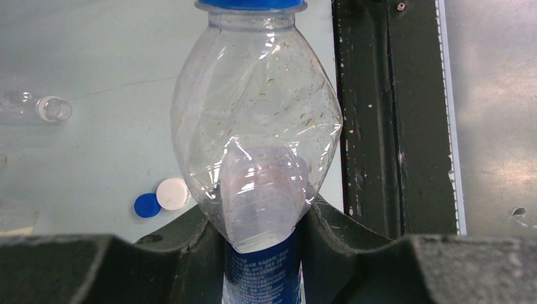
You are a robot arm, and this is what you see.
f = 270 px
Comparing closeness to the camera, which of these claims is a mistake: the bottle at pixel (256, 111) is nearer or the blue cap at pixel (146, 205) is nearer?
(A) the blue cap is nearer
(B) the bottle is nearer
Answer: A
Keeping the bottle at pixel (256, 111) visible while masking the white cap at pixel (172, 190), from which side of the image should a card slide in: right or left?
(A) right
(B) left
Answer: B
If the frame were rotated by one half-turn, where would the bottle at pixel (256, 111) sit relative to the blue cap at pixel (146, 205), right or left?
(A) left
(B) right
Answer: A
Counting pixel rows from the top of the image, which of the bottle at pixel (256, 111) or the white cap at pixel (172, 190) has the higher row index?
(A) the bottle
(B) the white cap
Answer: B
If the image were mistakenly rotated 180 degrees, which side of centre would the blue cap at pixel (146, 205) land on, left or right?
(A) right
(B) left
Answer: A
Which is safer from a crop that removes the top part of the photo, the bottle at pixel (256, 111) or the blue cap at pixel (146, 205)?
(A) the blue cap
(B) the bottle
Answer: A
